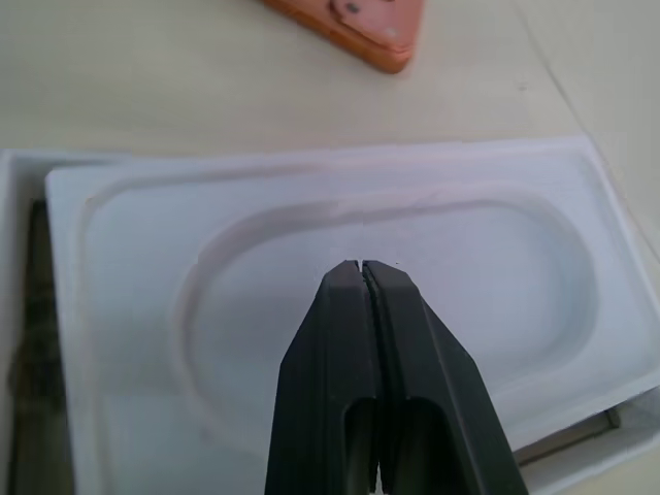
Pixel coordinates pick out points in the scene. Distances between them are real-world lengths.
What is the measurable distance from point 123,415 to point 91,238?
4.0cm

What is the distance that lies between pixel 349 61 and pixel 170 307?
0.461ft

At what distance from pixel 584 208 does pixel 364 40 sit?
0.111m

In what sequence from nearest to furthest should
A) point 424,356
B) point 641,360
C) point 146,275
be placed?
1. point 424,356
2. point 146,275
3. point 641,360

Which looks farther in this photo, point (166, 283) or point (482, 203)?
point (482, 203)

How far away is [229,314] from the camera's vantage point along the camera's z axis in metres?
0.099

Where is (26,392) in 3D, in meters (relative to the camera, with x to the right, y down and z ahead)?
(-0.061, 0.029, 0.082)

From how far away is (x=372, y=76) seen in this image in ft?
0.596

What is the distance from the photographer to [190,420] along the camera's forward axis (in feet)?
0.280

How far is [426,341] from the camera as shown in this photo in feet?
0.214

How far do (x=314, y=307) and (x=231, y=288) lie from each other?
1.36 inches

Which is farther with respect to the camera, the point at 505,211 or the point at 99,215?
the point at 505,211

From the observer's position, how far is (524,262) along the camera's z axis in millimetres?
134

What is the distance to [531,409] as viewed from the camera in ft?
0.369

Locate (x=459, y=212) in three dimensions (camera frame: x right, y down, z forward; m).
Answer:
(0.044, -0.011, 0.134)

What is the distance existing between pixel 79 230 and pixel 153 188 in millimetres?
20

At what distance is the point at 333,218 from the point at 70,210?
2.59 inches

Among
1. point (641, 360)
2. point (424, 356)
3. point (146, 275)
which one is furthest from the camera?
point (641, 360)

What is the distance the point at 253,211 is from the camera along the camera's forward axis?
107 millimetres

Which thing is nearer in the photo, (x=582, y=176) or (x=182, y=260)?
(x=182, y=260)

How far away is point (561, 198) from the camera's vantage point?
147 mm

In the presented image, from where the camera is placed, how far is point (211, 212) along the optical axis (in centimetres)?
10.4

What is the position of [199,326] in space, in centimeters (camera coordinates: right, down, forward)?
(-2.9, 1.9, 9.5)
